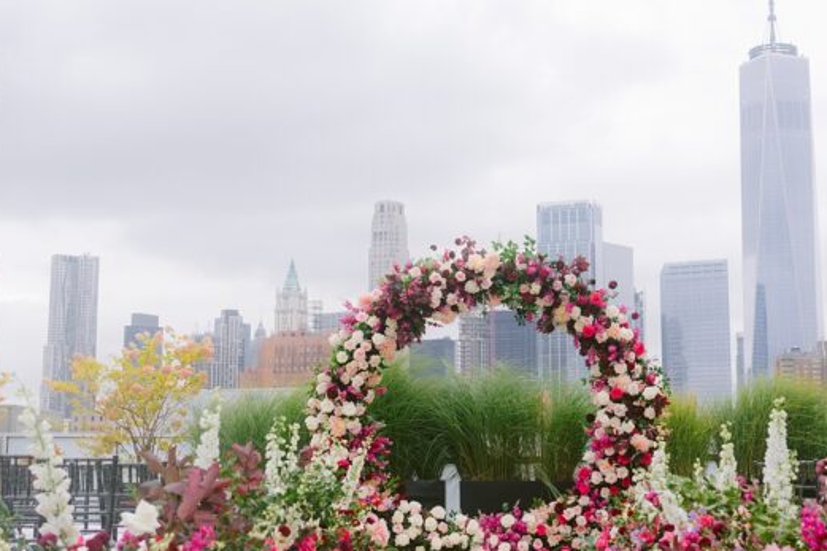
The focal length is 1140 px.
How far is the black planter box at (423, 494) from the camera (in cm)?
882.8
